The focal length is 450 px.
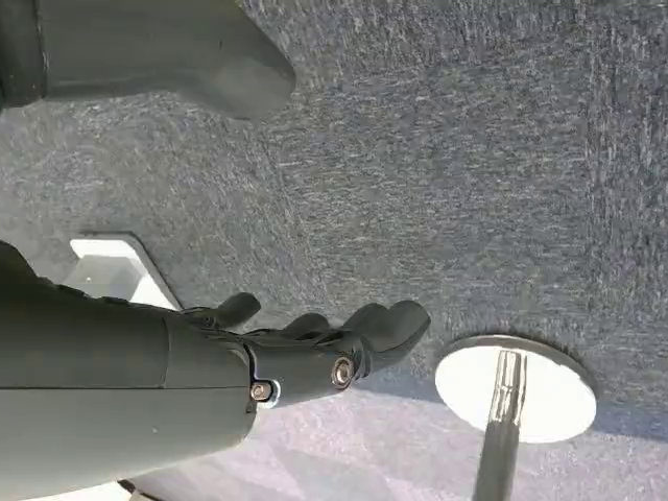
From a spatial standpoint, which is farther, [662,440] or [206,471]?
[206,471]

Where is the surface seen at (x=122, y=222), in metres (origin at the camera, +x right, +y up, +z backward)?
(-0.538, 0.070, -1.111)

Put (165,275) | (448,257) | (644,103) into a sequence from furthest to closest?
(165,275) → (448,257) → (644,103)

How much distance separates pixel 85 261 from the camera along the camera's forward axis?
4.006 feet

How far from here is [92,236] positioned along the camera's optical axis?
3.884 feet

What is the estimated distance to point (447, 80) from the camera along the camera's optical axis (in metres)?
0.634

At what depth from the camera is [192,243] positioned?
1068 mm

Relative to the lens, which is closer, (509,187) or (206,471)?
(509,187)

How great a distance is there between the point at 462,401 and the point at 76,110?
1050mm

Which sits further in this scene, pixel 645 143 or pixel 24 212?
pixel 24 212

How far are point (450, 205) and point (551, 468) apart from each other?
823 millimetres

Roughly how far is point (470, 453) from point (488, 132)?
95.9cm

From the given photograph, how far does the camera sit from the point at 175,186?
0.960m

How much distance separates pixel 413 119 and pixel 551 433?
73.6 cm

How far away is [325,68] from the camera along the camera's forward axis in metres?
0.679

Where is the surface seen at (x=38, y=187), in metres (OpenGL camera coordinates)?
(-0.789, 0.168, -1.144)

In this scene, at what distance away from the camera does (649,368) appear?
33.30 inches

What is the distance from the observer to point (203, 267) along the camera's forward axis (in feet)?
3.668

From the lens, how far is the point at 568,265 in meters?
0.761

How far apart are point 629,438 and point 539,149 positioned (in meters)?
0.722

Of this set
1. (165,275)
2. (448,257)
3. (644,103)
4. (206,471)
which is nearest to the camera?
(644,103)

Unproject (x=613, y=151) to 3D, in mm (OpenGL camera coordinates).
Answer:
(370, 131, -625)

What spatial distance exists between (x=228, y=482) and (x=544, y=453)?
1.703m
